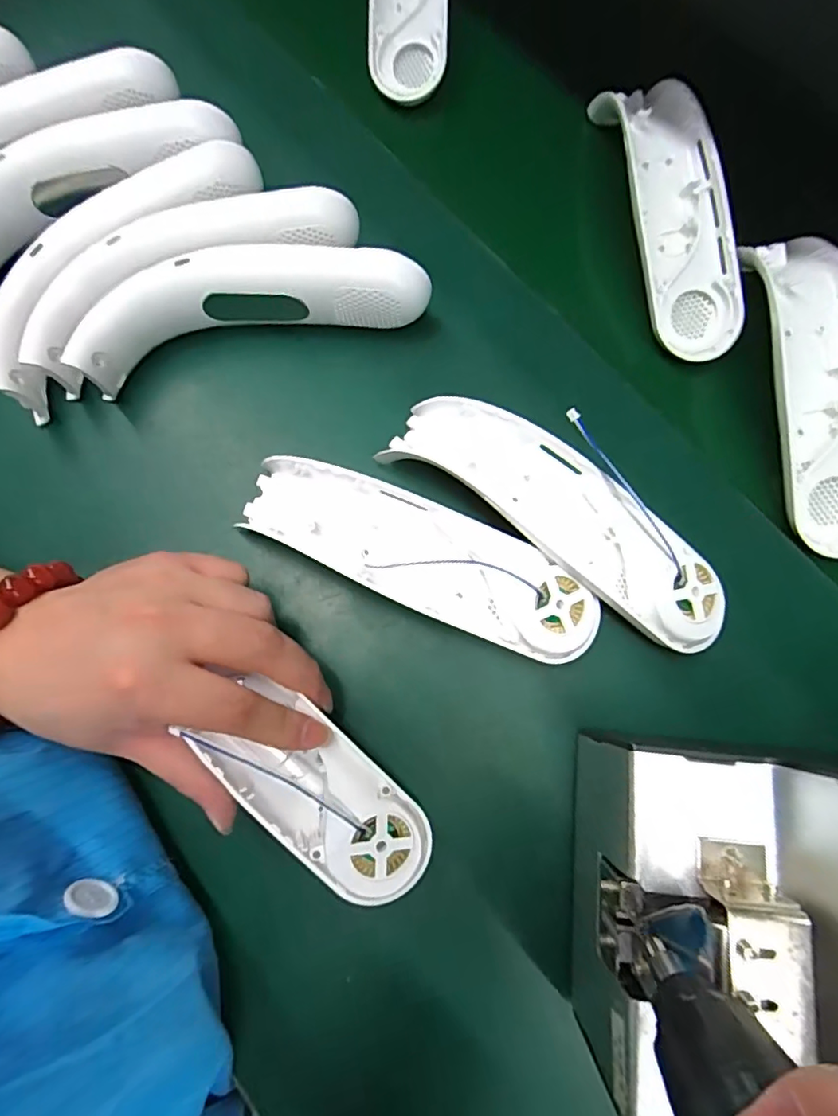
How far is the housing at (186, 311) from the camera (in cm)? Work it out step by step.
Endpoints: (63, 357), (423, 269)
True size ≈ 21.2 cm
Apparent size = √((423 − 63)² + (357 − 269)²) = 371 px
Focal length ≈ 560 px
Distance from the camera = focal length × true size / apparent size = 560 × 21.2 / 371 = 32.0 cm
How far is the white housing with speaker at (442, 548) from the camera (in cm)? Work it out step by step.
Endpoints: (257, 481), (598, 631)
True size ≈ 19.4 cm
Apparent size = √((598 − 257)² + (631 − 481)²) = 373 px
Distance from the camera = focal length × true size / apparent size = 560 × 19.4 / 373 = 29.1 cm
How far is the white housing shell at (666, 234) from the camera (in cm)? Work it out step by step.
Endpoints: (637, 90), (719, 358)
True size ≈ 17.4 cm
Apparent size = √((719 − 637)² + (358 − 90)²) = 280 px
Distance from the camera = focal length × true size / apparent size = 560 × 17.4 / 280 = 34.8 cm
